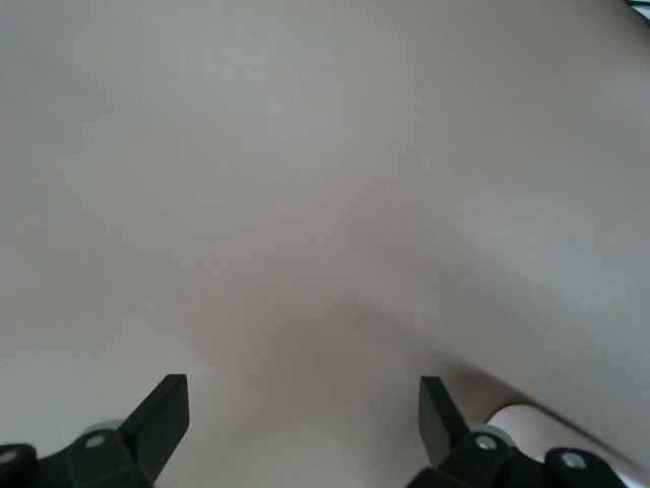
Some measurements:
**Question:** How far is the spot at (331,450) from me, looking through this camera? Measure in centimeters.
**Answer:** 59.7

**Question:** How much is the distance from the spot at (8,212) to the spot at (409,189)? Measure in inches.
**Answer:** 22.0

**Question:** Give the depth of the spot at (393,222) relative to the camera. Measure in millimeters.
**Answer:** 519

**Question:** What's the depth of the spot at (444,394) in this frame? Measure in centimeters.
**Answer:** 13.2

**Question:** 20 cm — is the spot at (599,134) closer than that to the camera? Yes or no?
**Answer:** no

